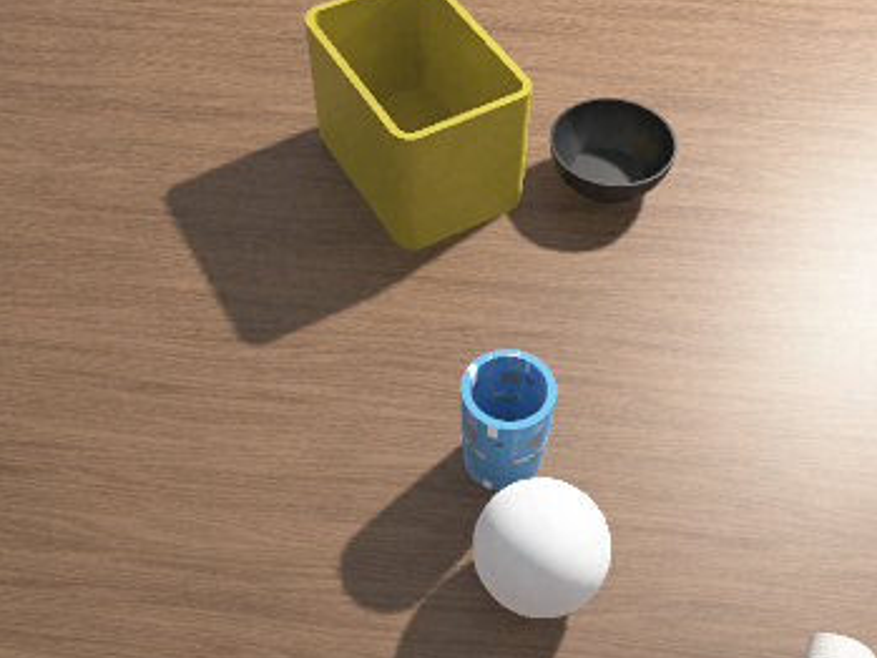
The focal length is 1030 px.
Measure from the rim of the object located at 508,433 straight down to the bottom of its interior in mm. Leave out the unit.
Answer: 64
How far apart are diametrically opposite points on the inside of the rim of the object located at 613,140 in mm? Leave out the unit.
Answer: 78
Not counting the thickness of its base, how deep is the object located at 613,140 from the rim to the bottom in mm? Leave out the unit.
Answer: 31
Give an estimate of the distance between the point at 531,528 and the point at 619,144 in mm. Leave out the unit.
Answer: 327
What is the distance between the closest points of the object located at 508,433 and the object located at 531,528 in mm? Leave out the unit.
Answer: 14
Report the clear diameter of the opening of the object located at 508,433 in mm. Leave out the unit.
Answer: 39
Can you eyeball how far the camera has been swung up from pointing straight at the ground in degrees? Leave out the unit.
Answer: 36
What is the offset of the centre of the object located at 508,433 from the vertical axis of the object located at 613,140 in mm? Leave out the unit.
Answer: 226
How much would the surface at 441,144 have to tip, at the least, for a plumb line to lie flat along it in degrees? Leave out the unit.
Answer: 1
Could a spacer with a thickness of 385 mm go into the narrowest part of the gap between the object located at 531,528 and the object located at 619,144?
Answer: No.
